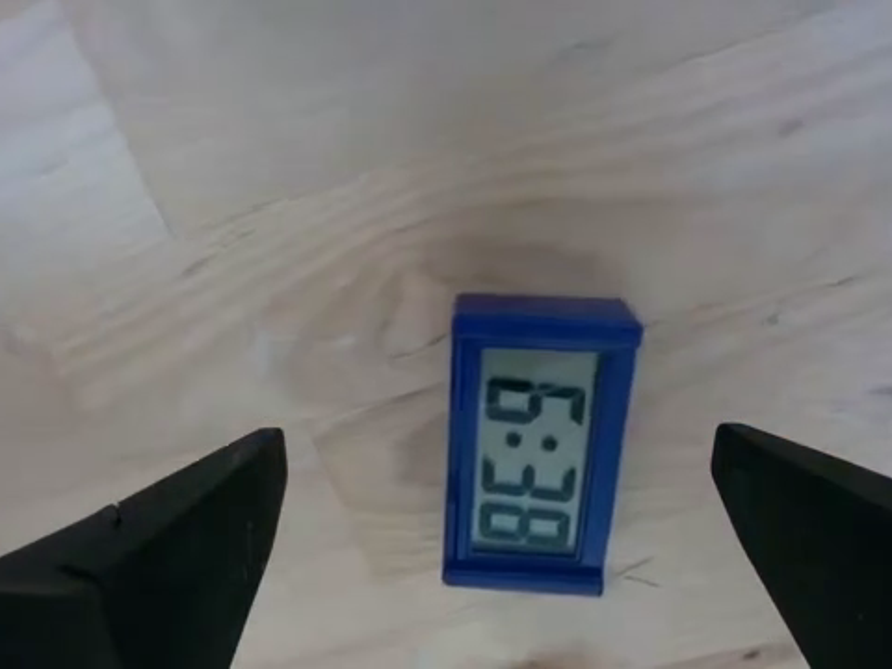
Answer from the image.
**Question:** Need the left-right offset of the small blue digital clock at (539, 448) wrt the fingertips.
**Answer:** right: 1.1 centimetres

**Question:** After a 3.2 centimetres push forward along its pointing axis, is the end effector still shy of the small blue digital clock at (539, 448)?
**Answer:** no

